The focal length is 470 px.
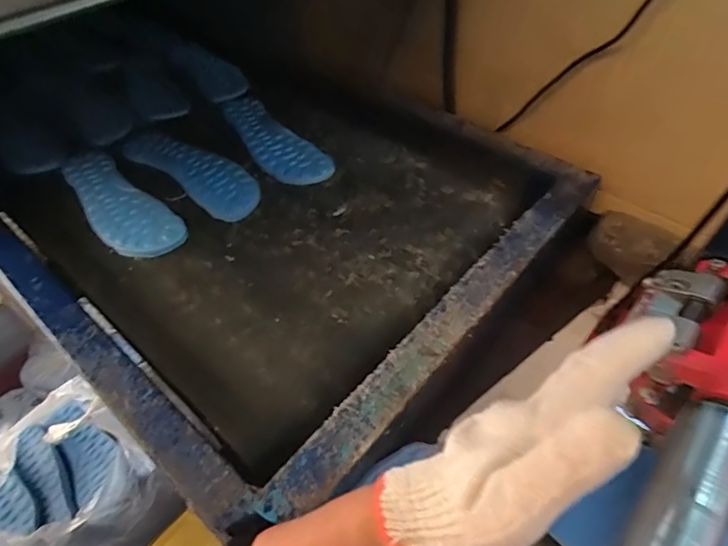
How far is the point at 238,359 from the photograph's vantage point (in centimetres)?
45.9

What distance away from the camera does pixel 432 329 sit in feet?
1.528

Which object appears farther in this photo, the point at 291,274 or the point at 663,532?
the point at 291,274

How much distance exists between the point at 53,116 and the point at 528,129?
67.7cm

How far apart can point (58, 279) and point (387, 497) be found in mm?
486

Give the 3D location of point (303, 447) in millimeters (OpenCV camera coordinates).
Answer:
(-51, 146, 396)

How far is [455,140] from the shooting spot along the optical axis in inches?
26.77

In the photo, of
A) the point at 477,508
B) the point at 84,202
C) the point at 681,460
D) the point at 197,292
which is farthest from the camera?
the point at 84,202

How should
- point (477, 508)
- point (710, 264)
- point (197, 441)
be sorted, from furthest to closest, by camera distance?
point (197, 441) → point (710, 264) → point (477, 508)

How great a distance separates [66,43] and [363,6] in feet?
1.413

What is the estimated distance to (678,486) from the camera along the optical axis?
237 mm

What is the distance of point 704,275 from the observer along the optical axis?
0.346 meters

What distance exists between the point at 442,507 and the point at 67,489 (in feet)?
2.296

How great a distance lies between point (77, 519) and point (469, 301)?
1.879ft

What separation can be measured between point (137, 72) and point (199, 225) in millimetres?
371

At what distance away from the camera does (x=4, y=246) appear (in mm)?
549

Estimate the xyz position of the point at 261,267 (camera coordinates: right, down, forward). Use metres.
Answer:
(-0.118, -0.006, 0.544)

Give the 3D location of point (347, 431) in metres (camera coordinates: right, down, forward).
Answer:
(-0.014, 0.136, 0.403)

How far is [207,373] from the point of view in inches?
17.47

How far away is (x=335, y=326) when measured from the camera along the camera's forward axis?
48.3 centimetres

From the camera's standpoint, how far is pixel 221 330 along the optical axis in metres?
0.479

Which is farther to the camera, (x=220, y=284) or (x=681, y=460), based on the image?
(x=220, y=284)

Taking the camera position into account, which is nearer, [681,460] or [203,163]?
[681,460]
